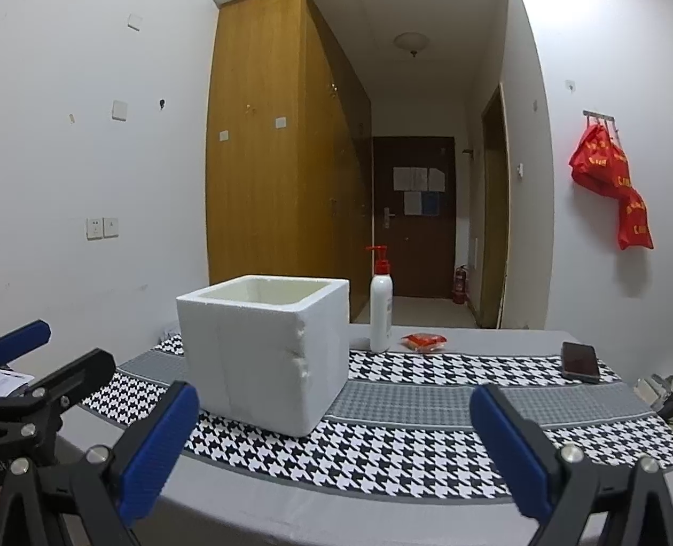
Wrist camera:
* **deeper object, the spot at x=77, y=243 vs the checked cloth at x=440, y=440:** the spot at x=77, y=243
* **the spot at x=350, y=225 vs the spot at x=190, y=105 closest:** the spot at x=190, y=105
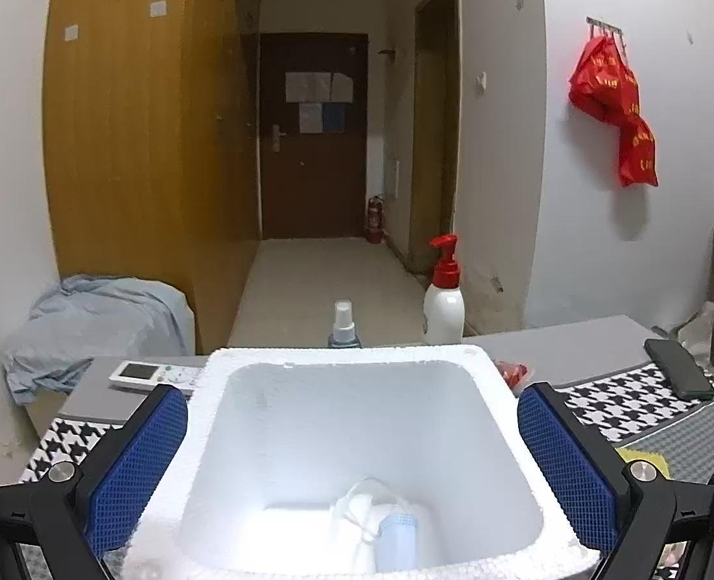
* **deeper object, the spot at x=82, y=328 vs the spot at x=495, y=155:** the spot at x=495, y=155
* **the spot at x=500, y=324 vs the spot at x=423, y=251 closest:** the spot at x=500, y=324
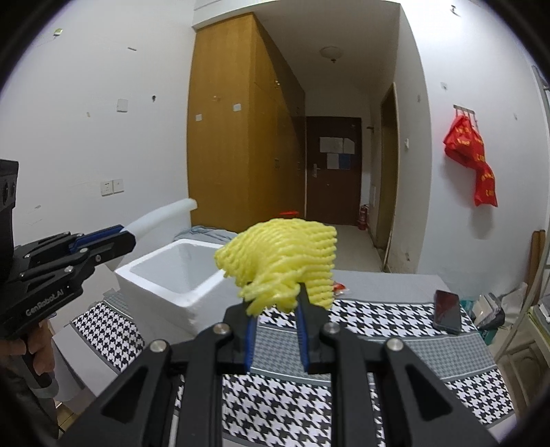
* **deeper object, the spot at x=442, y=226 vs the dark phone at x=447, y=311:** the spot at x=442, y=226
* **the strip at x=162, y=215 vs the box at x=179, y=275 closest:** the strip
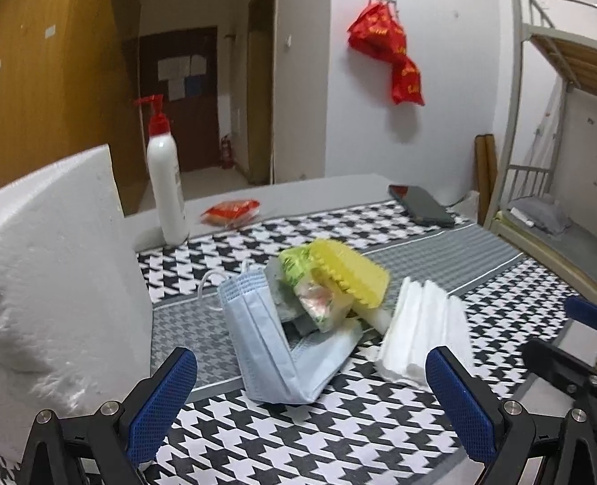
* **deeper object, the blue face mask at x=263, y=342 vs the phone at x=421, y=205:** the phone
* **the spot at x=248, y=75 vs the spot at x=465, y=84 closest:** the spot at x=465, y=84
